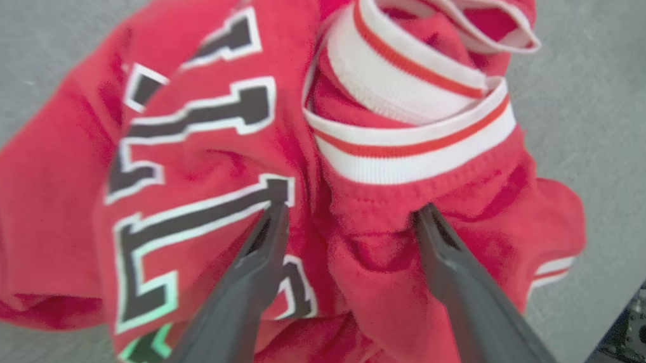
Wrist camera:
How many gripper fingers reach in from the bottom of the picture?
There are two gripper fingers.

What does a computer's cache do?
A cache keeps recently or often used data close at hand so it can be fetched faster.

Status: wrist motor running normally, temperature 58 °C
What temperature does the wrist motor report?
The wrist motor reports 58 °C.

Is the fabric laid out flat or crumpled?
Crumpled

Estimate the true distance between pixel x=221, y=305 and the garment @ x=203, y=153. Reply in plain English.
As the crow flies, pixel x=221, y=305 to the garment @ x=203, y=153 is 47mm.

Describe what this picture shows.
A crumpled red jersey with dark, white-edged lettering and white striped trim lies on a grey surface beneath a gripper's dark fingers.

